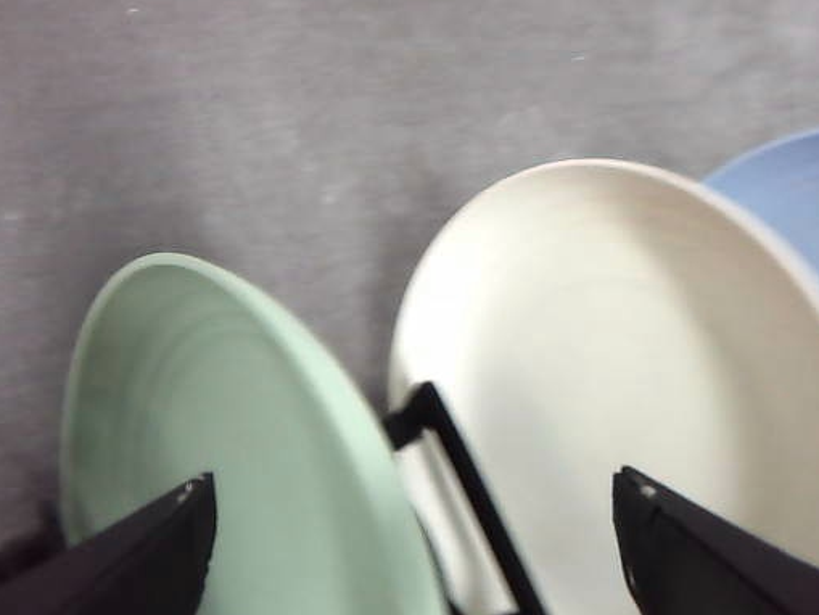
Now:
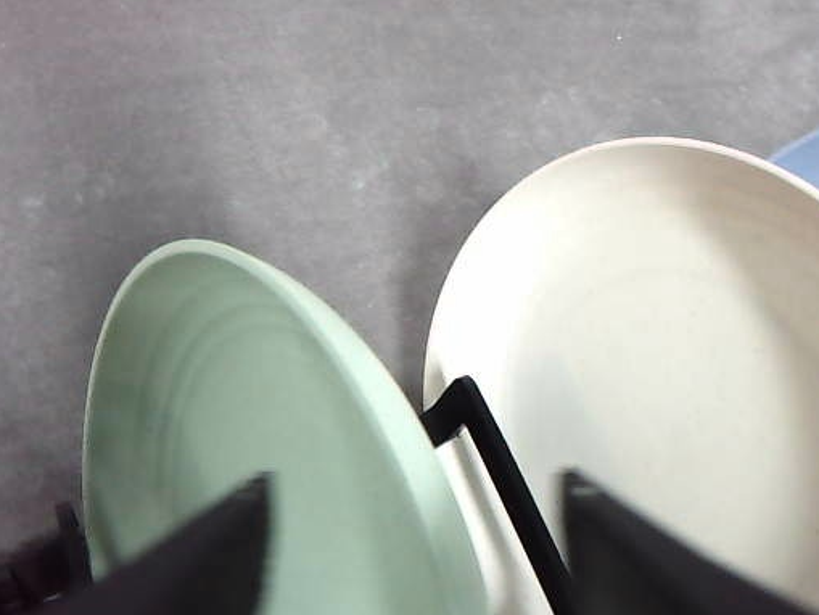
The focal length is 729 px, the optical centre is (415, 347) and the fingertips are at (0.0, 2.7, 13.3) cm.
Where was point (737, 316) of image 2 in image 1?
[675, 323]
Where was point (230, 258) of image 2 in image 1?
[202, 270]
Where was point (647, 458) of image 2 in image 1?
[599, 454]
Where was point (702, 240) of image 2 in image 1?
[641, 253]
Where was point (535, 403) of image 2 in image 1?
[496, 404]
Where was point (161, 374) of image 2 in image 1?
[138, 380]
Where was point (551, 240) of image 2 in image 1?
[504, 253]
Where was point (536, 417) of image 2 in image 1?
[498, 418]
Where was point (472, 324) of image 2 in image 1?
[434, 331]
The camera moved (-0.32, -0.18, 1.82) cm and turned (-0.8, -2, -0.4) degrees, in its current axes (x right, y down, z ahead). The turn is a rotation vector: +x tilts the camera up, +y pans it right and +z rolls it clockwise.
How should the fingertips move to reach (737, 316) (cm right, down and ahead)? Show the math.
Same point in image 1: (675, 323)
Lens distortion: small
With the camera's turn undone = (675, 323) rotated by (0.8, 2, 0.4) degrees = (704, 314)
Disparity in x = 704 - 737 = -33 px
Pixels from centre = 704 - 415 = 289 px
Depth = (focal length * move right - pixels from centre * move ahead) / disparity = (729 * (-0.32) - 289 * 1.82) / (-33) = (-233.28 - 525.98) / (-33) = -759.26 / (-33) = 23.0 cm
Right of the camera = (x - centre x) * depth / focal length = (737 - 415) * 23.0 / 729 = 10.2 cm
Down from the camera = (y - centre y) * depth / focal length = (316 - 347) * 23.0 / 729 = -1.0 cm
From the fingertips = (right, down, depth) - fingertips = (10.2, -1.0, 23.0) - (0.0, 2.7, 13.3) = (10.2, -3.7, 9.7) cm
Between the fingers? no
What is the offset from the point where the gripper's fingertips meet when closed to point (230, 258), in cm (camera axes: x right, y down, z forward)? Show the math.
Same point in image 1: (202, 270)
Lens distortion: small
With the camera's turn undone = (202, 270) rotated by (0.8, 2, 0.4) degrees = (230, 259)
Disparity in y = 259 - 258 = 1 px, too small to triangulate
Depth by eye ≈ 17.6 cm
Right of the camera = (x - centre x) * depth / focal length = (230 - 415) * 17.6 / 729 = -4.5 cm
Down from the camera = (y - centre y) * depth / focal length = (258 - 347) * 17.6 / 729 = -2.1 cm
From the fingertips = (right, down, depth) - fingertips = (-4.5, -2.1, 17.6) - (0.0, 2.7, 13.3) = (-4.5, -4.8, 4.3) cm
Between the fingers? no
